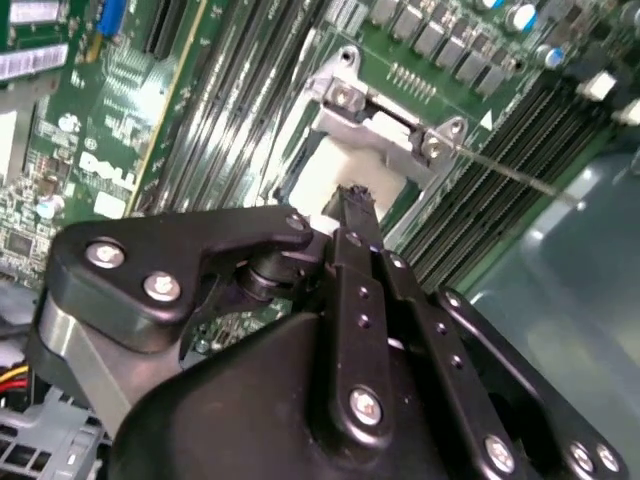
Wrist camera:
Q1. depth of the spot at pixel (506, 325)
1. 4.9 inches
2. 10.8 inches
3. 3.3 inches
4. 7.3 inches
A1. 4.

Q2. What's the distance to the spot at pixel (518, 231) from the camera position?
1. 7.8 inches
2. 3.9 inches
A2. 1.

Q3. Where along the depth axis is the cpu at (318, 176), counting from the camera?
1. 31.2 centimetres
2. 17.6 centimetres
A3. 2.

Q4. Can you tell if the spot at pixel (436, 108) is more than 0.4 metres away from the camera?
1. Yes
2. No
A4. 2.

